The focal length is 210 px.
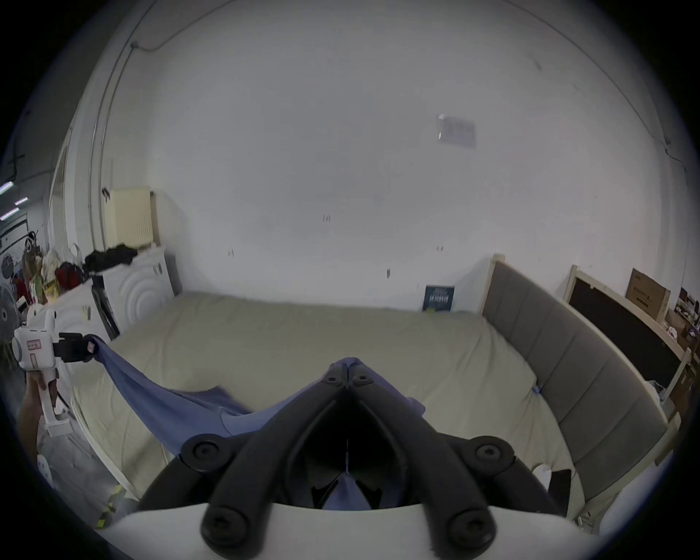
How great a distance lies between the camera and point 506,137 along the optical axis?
768mm

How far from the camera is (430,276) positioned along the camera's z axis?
1.120 meters

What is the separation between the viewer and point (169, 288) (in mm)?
1209

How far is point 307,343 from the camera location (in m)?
0.839

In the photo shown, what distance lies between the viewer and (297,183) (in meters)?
1.024

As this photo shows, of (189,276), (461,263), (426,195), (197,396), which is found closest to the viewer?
(197,396)

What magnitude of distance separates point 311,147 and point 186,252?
120.0 cm

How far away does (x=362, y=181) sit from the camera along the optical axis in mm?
987

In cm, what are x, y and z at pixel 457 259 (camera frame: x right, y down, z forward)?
(60.3, -12.0, 106.5)

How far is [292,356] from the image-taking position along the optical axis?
760mm

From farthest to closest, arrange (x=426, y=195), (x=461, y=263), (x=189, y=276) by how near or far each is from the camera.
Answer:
(x=189, y=276), (x=461, y=263), (x=426, y=195)

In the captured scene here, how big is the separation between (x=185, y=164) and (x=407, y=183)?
4.986 feet

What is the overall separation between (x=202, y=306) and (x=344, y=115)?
1368 mm

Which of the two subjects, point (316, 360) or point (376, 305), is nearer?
point (316, 360)

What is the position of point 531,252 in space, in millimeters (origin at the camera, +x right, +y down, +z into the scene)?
(1152, -175, 977)

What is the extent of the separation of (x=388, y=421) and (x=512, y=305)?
1010 millimetres

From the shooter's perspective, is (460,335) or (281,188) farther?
(281,188)

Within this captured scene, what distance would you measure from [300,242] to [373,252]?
1.346 ft

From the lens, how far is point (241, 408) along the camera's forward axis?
502 mm

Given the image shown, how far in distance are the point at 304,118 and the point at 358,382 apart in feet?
4.093

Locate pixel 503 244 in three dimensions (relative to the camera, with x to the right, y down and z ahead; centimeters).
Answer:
(90.2, -21.1, 99.3)

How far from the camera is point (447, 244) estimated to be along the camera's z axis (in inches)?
41.12

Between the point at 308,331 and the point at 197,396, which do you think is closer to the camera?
the point at 197,396
